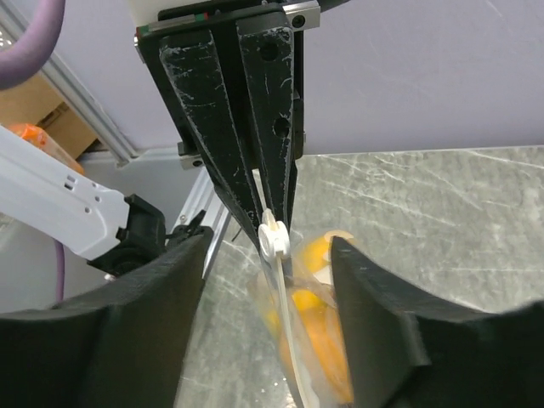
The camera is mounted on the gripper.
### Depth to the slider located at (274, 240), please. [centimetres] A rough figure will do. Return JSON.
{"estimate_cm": 15}

